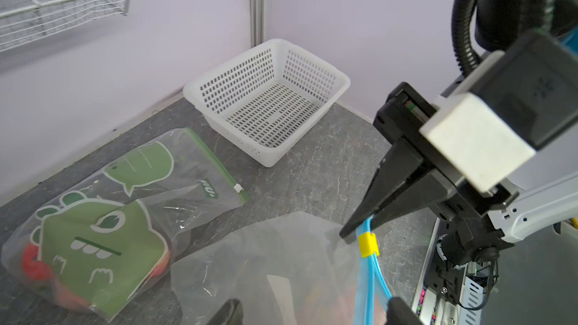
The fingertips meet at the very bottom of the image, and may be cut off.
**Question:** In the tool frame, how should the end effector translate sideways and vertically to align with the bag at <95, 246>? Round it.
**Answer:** Left 0.30 metres and down 0.15 metres.

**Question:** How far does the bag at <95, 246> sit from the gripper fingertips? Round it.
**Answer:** 0.39 metres.

